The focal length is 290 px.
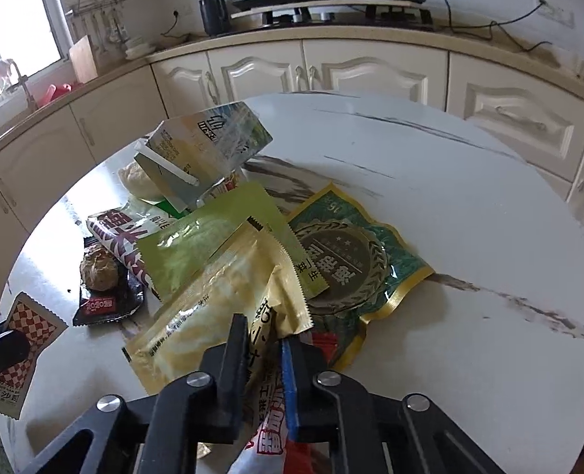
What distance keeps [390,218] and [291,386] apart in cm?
15.1

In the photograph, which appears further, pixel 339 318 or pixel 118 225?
pixel 118 225

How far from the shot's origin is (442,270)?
0.160 meters

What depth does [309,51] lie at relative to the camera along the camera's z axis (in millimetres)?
711

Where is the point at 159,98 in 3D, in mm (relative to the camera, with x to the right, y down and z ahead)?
(-617, -681, 1193)

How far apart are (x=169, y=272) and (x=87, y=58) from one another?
1.485 meters

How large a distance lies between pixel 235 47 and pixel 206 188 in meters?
0.895

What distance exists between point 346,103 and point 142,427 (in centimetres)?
41.1

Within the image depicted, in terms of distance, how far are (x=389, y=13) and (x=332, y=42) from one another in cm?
32.2

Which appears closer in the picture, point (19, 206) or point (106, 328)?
point (106, 328)

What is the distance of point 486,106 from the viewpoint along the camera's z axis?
1.787 ft

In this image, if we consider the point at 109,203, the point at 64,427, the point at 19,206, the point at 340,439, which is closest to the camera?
the point at 340,439

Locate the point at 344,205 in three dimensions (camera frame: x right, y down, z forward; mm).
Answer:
(34, -20, 187)

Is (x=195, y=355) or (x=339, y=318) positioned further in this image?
(x=339, y=318)

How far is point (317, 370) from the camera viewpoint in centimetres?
8.4

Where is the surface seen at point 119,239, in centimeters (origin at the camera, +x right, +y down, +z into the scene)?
(-11.5, 0.1, 17.2)

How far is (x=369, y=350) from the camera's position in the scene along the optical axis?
131 mm

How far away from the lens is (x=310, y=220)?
18.6cm

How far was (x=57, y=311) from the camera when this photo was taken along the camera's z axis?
0.162m

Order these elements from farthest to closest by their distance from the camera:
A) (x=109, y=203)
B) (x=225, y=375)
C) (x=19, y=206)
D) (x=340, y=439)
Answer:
(x=19, y=206), (x=109, y=203), (x=225, y=375), (x=340, y=439)

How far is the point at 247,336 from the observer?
10.2 centimetres

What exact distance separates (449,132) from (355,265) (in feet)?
0.804

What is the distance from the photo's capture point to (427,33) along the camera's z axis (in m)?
0.510
